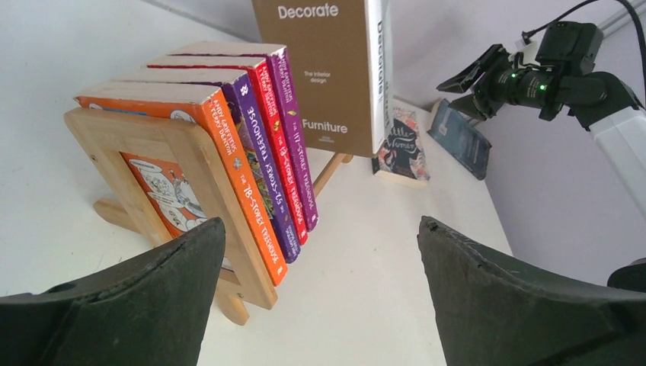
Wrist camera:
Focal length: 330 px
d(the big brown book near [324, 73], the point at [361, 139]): 102 mm
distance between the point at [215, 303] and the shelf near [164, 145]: 243 mm
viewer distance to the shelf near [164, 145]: 217 mm
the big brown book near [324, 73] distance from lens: 423 mm
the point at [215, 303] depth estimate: 390 mm
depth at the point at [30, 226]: 329 mm
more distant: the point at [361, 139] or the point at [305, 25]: The point at [361, 139]
